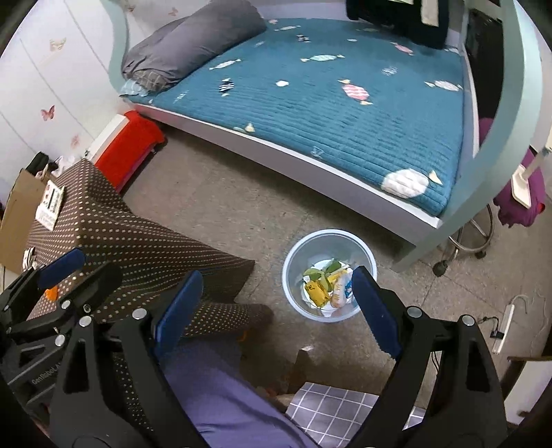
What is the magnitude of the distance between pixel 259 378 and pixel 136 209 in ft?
3.924

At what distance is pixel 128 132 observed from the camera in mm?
1064

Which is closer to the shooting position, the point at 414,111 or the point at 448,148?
the point at 448,148

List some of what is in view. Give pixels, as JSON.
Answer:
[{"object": "power strip", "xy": [505, 324]}]

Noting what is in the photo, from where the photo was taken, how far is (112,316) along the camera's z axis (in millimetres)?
171

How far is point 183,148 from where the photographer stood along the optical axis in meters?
1.284

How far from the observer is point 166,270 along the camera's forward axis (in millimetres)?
356

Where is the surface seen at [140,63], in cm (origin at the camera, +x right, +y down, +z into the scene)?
(-79.9, -86.2, 80.7)

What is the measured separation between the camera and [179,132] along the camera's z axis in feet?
4.551

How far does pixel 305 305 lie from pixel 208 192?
73.1cm

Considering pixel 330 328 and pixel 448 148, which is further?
pixel 330 328

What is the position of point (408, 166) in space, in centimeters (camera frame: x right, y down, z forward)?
(27.9, -9.8, 38.6)

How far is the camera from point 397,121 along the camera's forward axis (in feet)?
1.486

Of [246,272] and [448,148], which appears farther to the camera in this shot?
[246,272]

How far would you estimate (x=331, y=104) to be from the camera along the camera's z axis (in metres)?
0.537

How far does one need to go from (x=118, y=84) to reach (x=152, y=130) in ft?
1.716

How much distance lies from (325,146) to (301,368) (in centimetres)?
61.0

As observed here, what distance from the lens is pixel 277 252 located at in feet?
2.775
